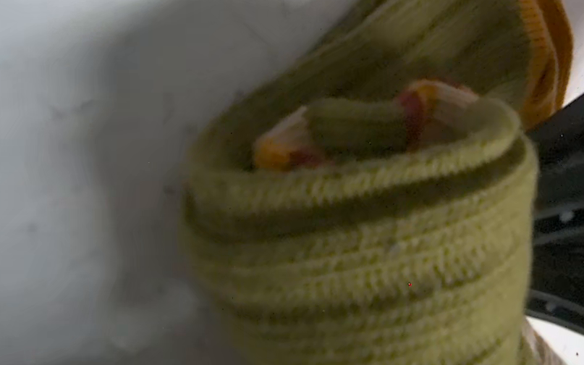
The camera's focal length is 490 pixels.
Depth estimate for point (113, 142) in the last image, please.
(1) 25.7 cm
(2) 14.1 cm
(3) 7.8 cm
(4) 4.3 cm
3

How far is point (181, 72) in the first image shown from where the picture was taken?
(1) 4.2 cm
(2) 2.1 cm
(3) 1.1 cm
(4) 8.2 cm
4

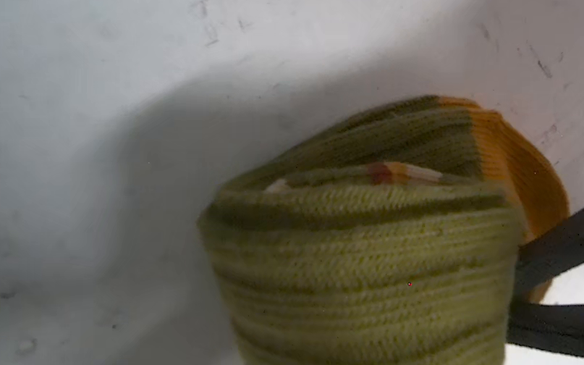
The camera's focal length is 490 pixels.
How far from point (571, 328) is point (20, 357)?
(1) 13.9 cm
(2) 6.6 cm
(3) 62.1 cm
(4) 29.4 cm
1

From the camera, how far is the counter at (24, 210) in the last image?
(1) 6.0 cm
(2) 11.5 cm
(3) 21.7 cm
2

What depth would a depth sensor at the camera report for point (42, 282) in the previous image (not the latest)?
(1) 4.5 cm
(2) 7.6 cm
2

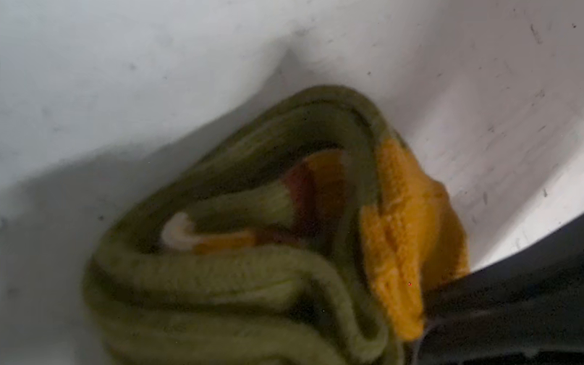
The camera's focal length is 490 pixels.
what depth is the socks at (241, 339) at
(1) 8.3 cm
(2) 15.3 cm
1

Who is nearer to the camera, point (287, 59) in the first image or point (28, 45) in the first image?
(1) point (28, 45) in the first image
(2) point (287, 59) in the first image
1

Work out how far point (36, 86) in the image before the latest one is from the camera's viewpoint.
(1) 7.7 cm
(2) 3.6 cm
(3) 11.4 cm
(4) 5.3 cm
3

